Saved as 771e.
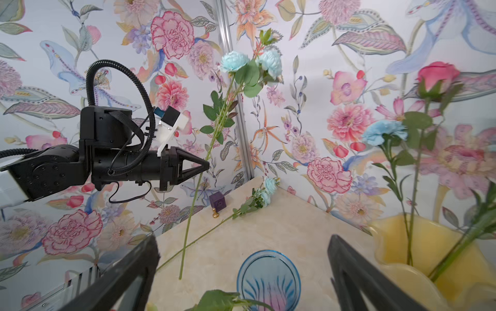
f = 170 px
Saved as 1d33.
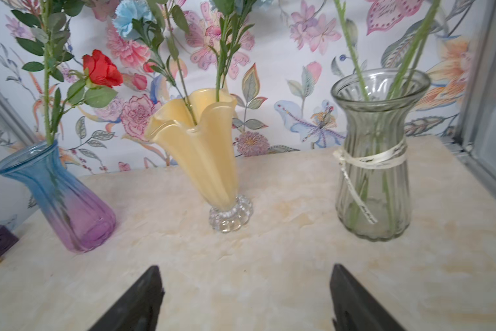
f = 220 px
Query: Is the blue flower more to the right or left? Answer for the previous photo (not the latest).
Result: right
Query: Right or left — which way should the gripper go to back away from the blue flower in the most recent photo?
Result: right
